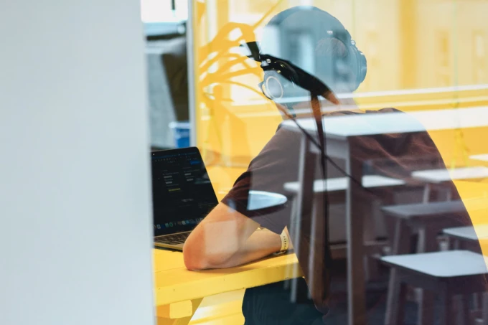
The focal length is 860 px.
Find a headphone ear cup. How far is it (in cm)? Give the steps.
Position in the image: (359, 64)
Endpoints: (354, 41), (359, 86)
Size in pixels = sqrt((359 - 354)^2 + (86 - 41)^2) = 45 px
True size: about 9.5 cm
Depth = focal length * true size / size in pixels = 860 * 9.5 / 45 = 181.6 cm
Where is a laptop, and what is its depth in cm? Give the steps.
Position in the image: (179, 195)
Endpoints: (174, 249), (183, 148)
Size in pixels = sqrt((183 - 174)^2 + (249 - 148)^2) = 101 px
True size: about 20.8 cm
Depth = focal length * true size / size in pixels = 860 * 20.8 / 101 = 177.1 cm
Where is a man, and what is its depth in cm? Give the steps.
Position in the image: (283, 148)
Endpoints: (227, 267), (328, 15)
Size in pixels = sqrt((328 - 227)^2 + (267 - 15)^2) = 271 px
True size: about 56.7 cm
Depth = focal length * true size / size in pixels = 860 * 56.7 / 271 = 179.9 cm
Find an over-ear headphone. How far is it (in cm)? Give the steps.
Position in the image: (288, 72)
Endpoints: (259, 85), (355, 46)
Size in pixels = sqrt((355 - 259)^2 + (85 - 46)^2) = 104 px
True size: about 21.8 cm
Depth = focal length * true size / size in pixels = 860 * 21.8 / 104 = 180.3 cm
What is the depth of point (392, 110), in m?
1.813
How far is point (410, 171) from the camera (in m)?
1.825
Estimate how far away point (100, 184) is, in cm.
136.7
